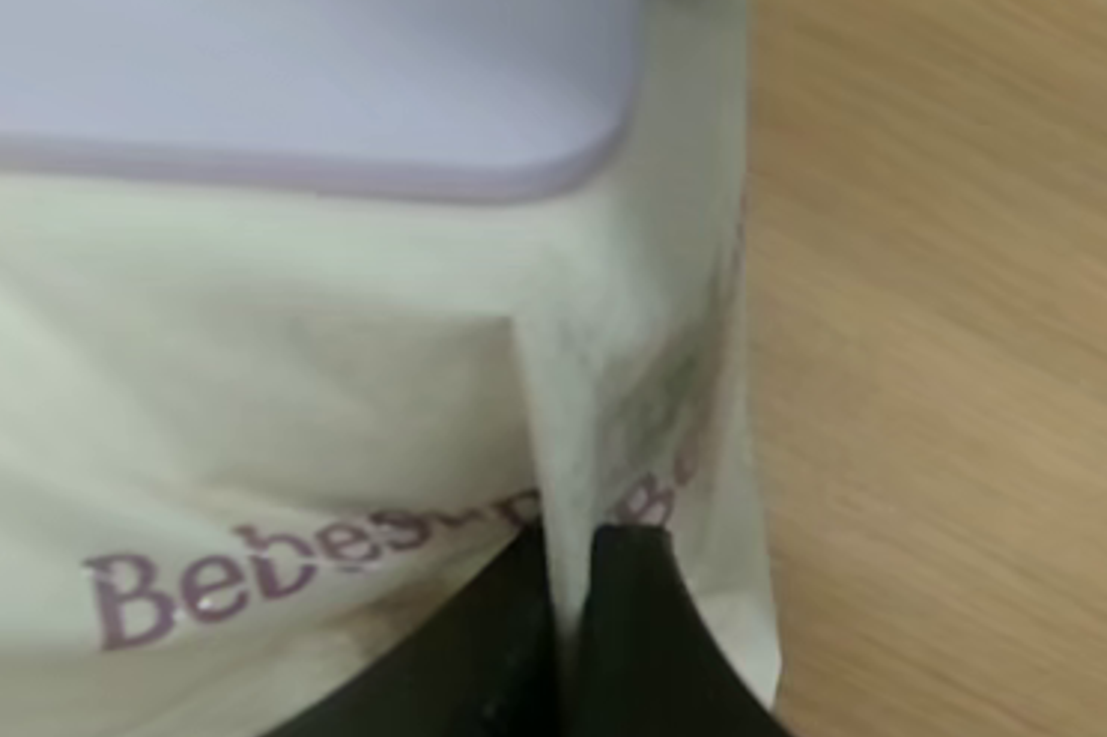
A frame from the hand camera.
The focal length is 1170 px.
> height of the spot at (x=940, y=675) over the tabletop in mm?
0 mm
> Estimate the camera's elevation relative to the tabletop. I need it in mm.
171 mm
